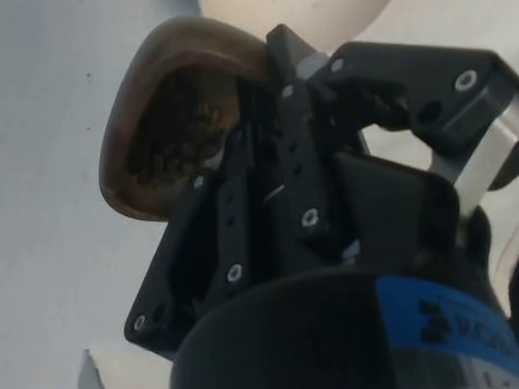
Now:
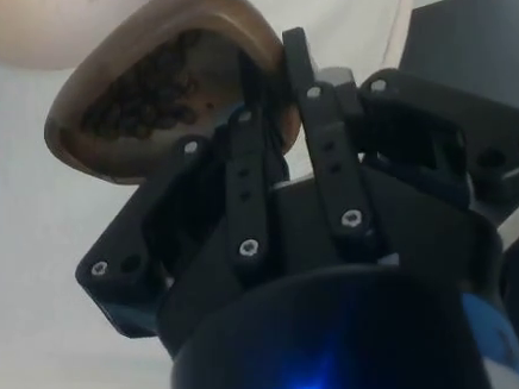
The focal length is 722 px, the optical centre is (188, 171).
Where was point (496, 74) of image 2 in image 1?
out of view
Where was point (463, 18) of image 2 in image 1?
out of view
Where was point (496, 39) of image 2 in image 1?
out of view
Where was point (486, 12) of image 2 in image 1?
out of view
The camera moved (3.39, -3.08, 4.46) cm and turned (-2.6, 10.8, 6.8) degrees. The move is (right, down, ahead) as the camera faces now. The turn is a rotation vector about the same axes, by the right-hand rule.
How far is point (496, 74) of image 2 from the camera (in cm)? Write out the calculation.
Same point in image 1: out of view, so can't triangulate
Depth ~ 126.7 cm
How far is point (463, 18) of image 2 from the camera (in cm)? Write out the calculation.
Same point in image 1: out of view, so can't triangulate
Depth ~ 129.9 cm
